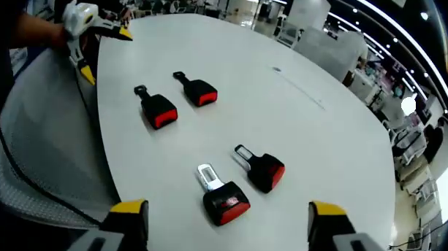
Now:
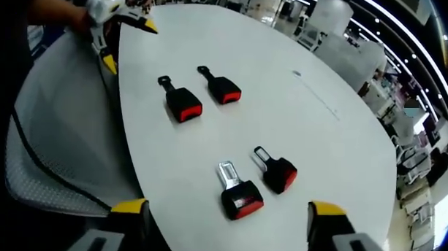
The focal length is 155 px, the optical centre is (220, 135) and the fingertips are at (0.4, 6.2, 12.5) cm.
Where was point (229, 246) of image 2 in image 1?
out of view
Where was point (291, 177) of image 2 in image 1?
[279, 174]
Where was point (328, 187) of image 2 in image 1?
[320, 182]
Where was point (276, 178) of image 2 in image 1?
[261, 176]
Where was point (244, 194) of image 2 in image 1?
[227, 196]
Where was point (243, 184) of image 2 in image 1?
[224, 186]
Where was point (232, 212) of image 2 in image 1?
[217, 217]
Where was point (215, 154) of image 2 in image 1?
[194, 157]
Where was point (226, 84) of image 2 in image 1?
[201, 86]
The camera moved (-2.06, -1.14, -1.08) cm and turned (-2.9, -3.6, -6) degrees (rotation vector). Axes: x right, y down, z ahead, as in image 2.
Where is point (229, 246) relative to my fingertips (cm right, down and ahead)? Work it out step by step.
In image 1: out of view, so can't triangulate
Depth by eye: about 17.3 cm
Right of the camera: about 1.2 cm
Down from the camera: about 15.3 cm
From the fingertips = (right, down, depth) - fingertips = (1.2, 15.3, 17.3) - (0.4, 6.2, 12.5) = (0.8, 9.1, 4.8) cm
Between the fingers? no
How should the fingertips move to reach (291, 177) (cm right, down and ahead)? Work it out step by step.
In image 1: (279, 174)
Lens distortion: small
With the camera's turn undone = (279, 174) rotated by (2.9, 3.6, 6) degrees = (285, 173)
Shift in x = 285 - 291 = -6 px, too small to triangulate
Depth by eye: about 22.7 cm
Right of the camera: about 11.7 cm
Down from the camera: about 6.8 cm
From the fingertips = (right, down, depth) - fingertips = (11.7, 6.8, 22.7) - (0.4, 6.2, 12.5) = (11.3, 0.6, 10.2) cm
Between the fingers? no
